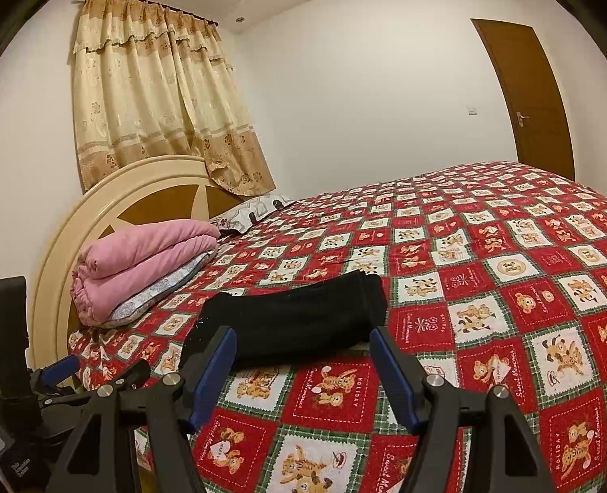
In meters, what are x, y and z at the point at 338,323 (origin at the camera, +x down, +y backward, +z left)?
(0.087, -0.268, -0.040)

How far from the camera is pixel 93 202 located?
0.767m

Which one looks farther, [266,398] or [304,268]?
[304,268]

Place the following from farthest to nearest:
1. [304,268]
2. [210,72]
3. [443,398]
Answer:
[210,72], [304,268], [443,398]

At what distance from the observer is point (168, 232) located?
0.739 meters

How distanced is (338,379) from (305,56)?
2.727 meters

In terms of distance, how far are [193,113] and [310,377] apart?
1.693 metres

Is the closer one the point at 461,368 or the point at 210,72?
the point at 461,368

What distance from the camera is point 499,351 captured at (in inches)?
7.17

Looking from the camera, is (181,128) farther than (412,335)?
Yes

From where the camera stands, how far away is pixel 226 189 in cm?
157.3

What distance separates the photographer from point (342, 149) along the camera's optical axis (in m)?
2.230

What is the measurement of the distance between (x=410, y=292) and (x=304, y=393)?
0.225m

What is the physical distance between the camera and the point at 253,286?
0.542 m

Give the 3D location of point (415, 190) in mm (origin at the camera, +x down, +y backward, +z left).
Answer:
(-245, -961, -479)

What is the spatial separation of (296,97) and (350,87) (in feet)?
1.789

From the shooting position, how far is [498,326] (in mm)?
213

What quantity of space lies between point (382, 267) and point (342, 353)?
0.759 ft

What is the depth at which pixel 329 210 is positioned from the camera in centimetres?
104.5

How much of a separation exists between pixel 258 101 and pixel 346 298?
2541 mm

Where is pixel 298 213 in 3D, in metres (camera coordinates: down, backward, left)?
(-0.163, -1.218, 0.027)

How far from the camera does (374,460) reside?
14.2 cm

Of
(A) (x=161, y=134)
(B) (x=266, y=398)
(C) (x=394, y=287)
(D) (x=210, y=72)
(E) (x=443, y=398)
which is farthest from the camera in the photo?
(D) (x=210, y=72)
